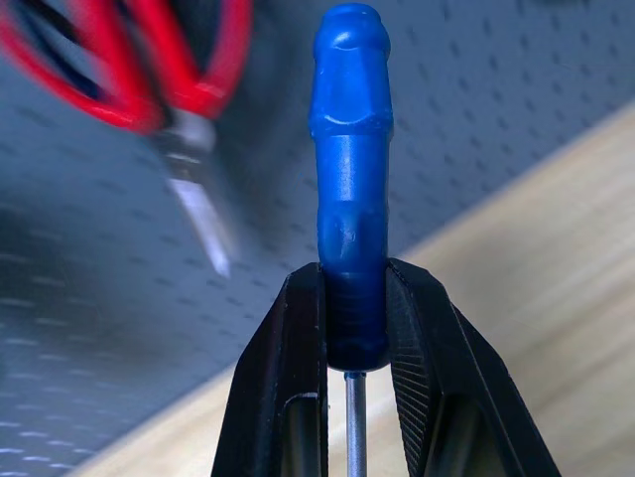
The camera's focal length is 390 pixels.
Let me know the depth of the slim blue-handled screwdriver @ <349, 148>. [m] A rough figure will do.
0.09 m from the camera.

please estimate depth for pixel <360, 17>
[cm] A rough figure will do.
Looks like 9 cm.

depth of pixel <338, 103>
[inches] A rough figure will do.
Its depth is about 4 in.

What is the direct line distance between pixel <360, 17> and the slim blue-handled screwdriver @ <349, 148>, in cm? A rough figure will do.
approx 3 cm

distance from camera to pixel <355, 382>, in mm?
Its depth is about 96 mm.

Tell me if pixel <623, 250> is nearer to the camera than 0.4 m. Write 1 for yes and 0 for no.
1

